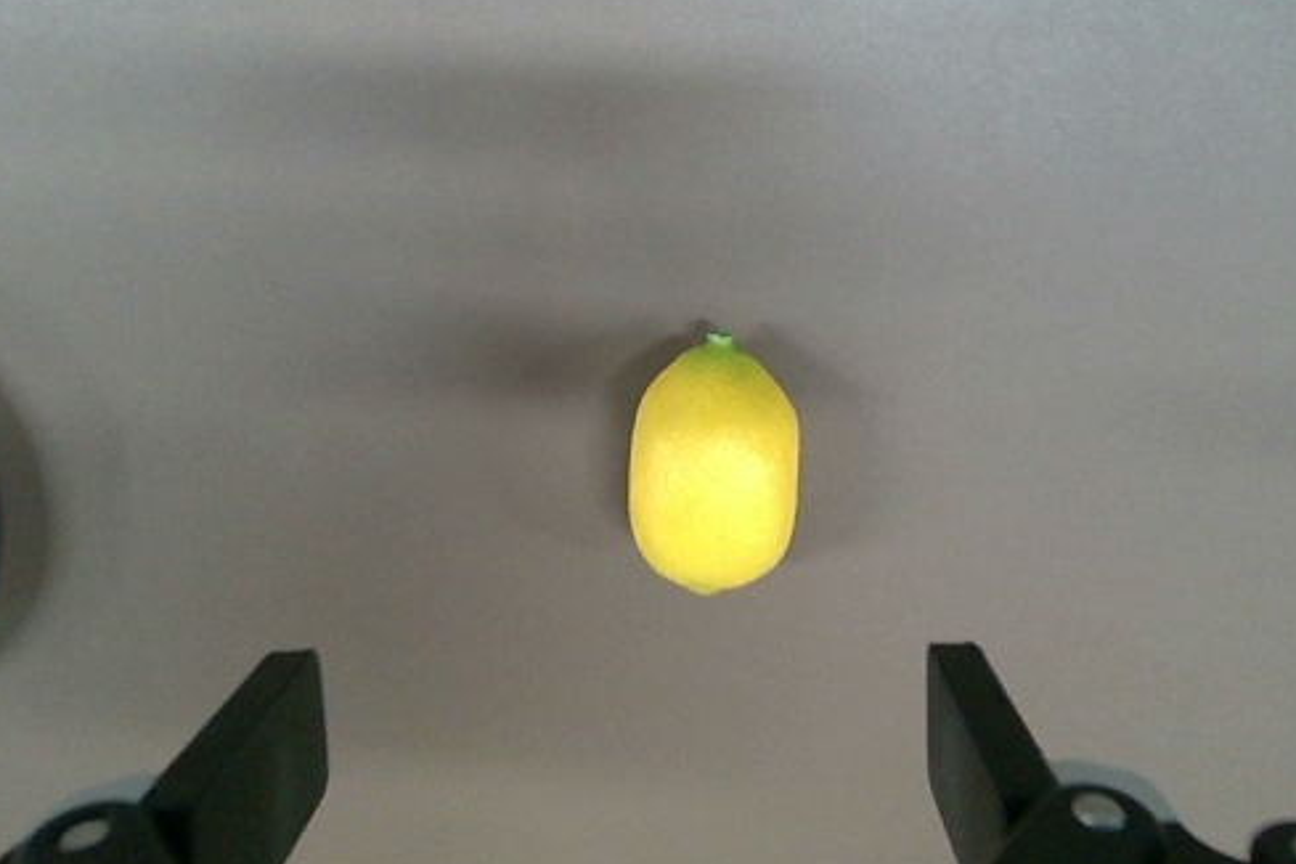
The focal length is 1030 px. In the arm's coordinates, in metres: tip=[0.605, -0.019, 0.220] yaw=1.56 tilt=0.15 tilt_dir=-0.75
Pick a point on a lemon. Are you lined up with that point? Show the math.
Lemon: pixel (716, 441)
Where the gripper would land: (720, 310)
Gap right in the picture: about 0.002 m
Gap up in the picture: about -0.029 m
Picture right, in the arm's axes = (cos(yaw), sin(yaw)) = (cos(1.56), sin(1.56)) = (0.011, 1.000)
Picture up, in the arm's axes = (-sin(yaw), cos(yaw)) = (-1.000, 0.011)
Move = gap right * picture right + gap up * picture up = 0.002 * (0.011, 1.000) + (-0.029) * (-1.000, 0.011) = (0.029, 0.002) m
Target = tip + move = (0.605, -0.019) + (0.029, 0.002) = (0.634, -0.017) m
Length of the move = sqrt(0.029^2 + 0.002^2) = 0.029 m
Lined up (within 0.02 m)? 0.029 >= 0.02, so no
